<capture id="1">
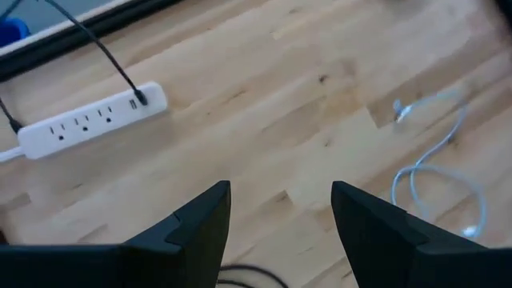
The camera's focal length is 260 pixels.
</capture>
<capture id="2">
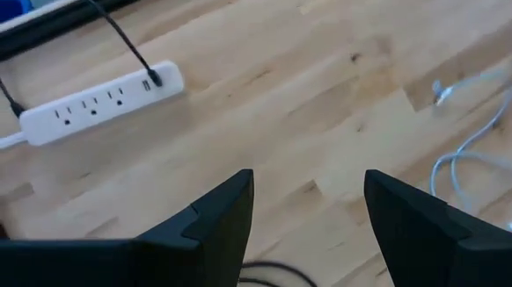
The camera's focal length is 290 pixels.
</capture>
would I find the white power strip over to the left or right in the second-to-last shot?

Left

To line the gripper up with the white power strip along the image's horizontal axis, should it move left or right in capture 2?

Left

